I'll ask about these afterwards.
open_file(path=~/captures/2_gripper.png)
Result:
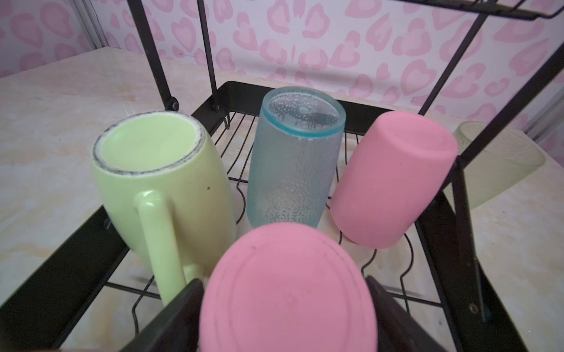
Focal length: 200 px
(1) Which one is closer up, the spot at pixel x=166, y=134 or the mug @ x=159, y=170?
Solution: the mug @ x=159, y=170
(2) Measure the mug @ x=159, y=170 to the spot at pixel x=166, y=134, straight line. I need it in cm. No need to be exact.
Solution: 3cm
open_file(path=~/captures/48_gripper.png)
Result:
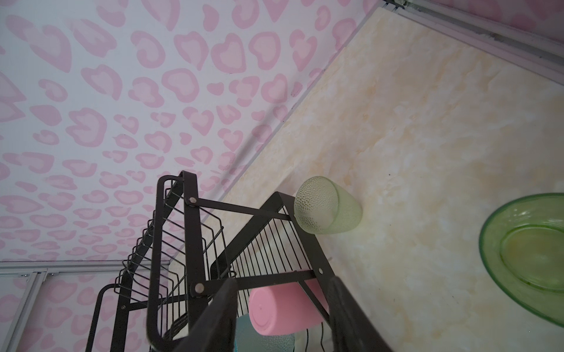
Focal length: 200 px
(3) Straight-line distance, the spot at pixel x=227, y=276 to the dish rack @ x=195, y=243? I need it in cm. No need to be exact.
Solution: 35cm
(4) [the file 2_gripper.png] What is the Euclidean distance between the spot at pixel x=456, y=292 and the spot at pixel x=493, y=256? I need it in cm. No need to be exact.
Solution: 13cm
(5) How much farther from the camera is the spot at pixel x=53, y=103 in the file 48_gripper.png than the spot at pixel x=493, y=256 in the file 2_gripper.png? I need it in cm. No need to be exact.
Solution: 16cm
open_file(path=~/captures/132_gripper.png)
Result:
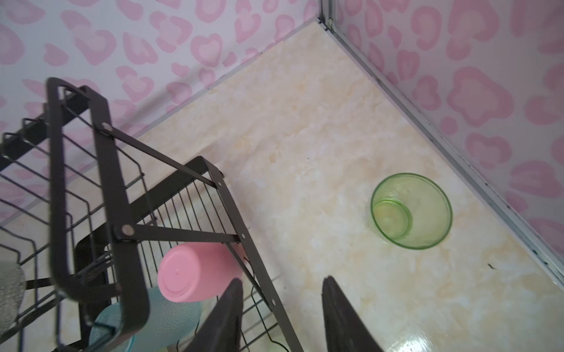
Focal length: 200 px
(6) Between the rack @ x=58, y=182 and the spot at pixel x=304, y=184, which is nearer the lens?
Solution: the rack @ x=58, y=182
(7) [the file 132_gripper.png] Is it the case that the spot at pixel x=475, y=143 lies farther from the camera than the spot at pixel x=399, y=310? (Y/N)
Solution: Y
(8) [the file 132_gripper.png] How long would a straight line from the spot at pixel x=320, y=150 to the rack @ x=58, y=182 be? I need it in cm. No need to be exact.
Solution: 33cm
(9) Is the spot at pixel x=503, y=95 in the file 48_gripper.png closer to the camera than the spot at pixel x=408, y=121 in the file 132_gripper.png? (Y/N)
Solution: Y
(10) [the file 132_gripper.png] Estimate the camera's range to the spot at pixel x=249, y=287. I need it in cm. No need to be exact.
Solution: 31cm
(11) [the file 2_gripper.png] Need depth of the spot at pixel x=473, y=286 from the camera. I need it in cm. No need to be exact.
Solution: 14cm
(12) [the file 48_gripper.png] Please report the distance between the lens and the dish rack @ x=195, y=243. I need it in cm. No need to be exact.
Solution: 20cm
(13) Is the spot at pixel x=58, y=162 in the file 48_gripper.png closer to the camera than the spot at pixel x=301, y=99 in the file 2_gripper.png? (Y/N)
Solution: N
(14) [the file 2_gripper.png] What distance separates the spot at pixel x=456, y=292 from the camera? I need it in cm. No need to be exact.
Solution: 16cm
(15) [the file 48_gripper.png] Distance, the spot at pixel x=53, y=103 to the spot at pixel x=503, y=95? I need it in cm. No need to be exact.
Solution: 74cm
